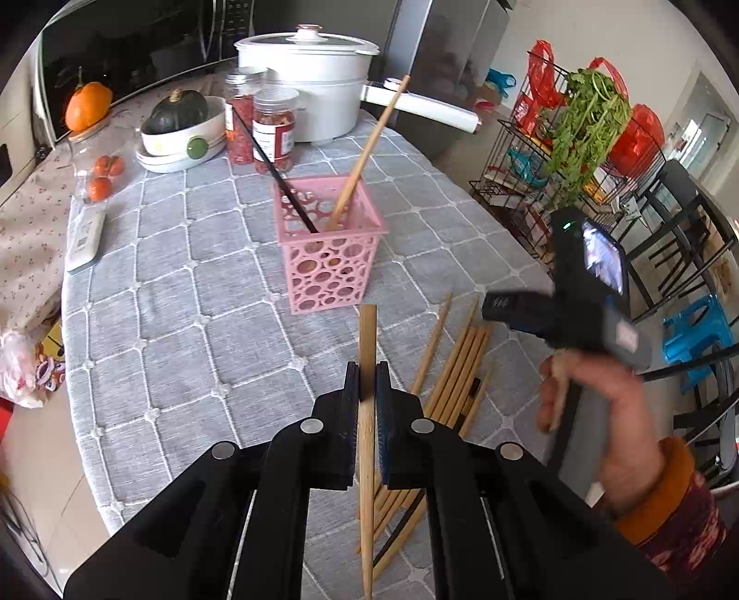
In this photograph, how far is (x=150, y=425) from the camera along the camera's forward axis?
0.171 metres

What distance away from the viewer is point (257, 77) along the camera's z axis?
10.23 inches

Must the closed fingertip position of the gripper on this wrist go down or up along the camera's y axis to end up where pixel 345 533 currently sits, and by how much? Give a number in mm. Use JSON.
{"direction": "down", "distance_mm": 141}

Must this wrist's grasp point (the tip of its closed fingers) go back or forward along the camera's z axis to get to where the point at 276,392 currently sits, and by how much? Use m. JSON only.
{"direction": "forward", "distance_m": 0.086}

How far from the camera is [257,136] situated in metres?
0.307

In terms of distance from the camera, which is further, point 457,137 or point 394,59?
point 457,137

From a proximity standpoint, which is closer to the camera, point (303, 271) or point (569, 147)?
point (303, 271)

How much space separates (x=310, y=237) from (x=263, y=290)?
0.360ft

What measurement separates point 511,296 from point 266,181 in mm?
336

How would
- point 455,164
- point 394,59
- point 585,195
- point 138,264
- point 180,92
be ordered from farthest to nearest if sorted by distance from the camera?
point 455,164, point 394,59, point 585,195, point 180,92, point 138,264

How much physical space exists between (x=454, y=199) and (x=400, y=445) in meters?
0.410

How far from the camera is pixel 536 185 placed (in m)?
0.473

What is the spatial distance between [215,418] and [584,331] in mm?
265

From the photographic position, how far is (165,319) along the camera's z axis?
0.224 meters

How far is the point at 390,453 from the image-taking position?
2.64 inches

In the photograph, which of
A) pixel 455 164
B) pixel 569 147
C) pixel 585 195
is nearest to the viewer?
pixel 569 147

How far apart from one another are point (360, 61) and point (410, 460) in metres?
0.469

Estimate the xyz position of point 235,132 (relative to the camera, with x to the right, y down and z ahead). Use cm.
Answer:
(-18.6, -23.6, 31.4)

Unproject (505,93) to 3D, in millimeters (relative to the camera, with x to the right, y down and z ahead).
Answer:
(1189, -1827, 1776)

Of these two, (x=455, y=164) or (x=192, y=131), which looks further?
(x=455, y=164)

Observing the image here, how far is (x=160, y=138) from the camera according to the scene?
267mm

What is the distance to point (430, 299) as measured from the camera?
0.296m

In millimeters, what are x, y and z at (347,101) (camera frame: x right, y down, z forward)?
(-34, -317, 369)

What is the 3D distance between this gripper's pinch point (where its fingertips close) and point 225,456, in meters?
0.081

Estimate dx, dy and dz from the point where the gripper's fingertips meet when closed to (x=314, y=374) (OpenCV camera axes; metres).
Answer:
(-0.046, 0.027, 0.101)

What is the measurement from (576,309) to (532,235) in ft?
1.578

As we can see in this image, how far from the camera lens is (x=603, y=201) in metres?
0.368
